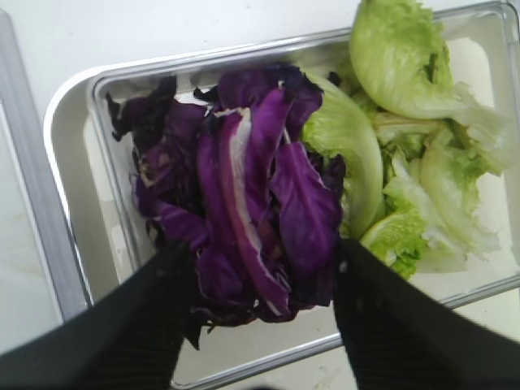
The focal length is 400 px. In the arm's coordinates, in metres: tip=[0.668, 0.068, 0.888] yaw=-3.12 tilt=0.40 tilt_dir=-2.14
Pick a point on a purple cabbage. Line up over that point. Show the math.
Purple cabbage: at (253, 204)
Where the gripper would land: (234, 234)
Gap right in the picture ≈ 0.010 m
Gap up in the picture ≈ 0.013 m
Picture right, in the arm's axes = (cos(yaw), sin(yaw)) = (cos(-3.12), sin(-3.12)) = (-1.000, -0.022)
Picture up, in the arm's axes = (-sin(yaw), cos(yaw)) = (0.022, -1.000)
Move = gap right * picture right + gap up * picture up = 0.010 * (-1.000, -0.022) + 0.013 * (0.022, -1.000) = (-0.010, -0.013) m
Goal = tip + move = (0.668, 0.068) + (-0.010, -0.013) = (0.658, 0.055) m
Distance to move = sqrt((-0.010)^2 + (-0.013)^2) = 0.016 m
Lined up before the move (within 0.02 m)? 0.016 < 0.02, so yes
